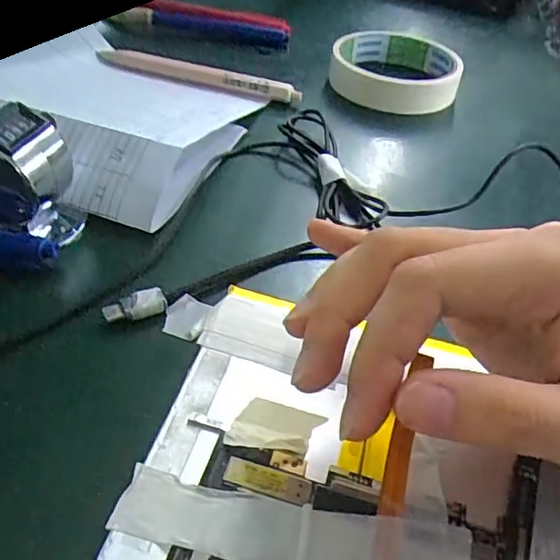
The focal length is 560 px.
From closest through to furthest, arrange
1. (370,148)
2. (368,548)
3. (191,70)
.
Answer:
1. (368,548)
2. (370,148)
3. (191,70)

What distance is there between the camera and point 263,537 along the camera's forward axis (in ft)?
0.516

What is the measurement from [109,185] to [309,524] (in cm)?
17.2

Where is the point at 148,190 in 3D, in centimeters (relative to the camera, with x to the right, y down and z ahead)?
(-6.0, -4.1, 25.8)

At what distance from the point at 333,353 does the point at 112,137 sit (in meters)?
0.173

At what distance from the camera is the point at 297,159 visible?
321 mm

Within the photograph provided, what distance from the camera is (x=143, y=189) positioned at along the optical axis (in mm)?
257

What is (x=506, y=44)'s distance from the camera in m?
0.500

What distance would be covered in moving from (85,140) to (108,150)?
0.53 inches

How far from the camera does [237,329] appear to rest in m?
0.216

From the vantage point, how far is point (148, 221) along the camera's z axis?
0.253 metres

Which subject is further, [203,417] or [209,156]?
[209,156]

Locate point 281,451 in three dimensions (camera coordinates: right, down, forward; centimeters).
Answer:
(0.0, 5.4, 17.8)

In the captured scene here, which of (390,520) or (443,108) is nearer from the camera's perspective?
(390,520)

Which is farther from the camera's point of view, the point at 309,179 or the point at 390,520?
the point at 309,179

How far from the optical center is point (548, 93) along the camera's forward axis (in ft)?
1.713

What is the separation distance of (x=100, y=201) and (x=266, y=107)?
0.146 m

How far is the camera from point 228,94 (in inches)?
14.40

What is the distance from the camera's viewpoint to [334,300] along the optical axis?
0.497 feet

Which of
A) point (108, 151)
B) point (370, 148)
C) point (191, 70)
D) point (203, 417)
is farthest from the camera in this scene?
point (191, 70)

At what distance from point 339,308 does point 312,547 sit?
67mm

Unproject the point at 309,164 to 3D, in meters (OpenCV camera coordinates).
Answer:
(0.017, -0.065, 0.317)

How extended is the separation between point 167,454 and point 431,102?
28.7 cm
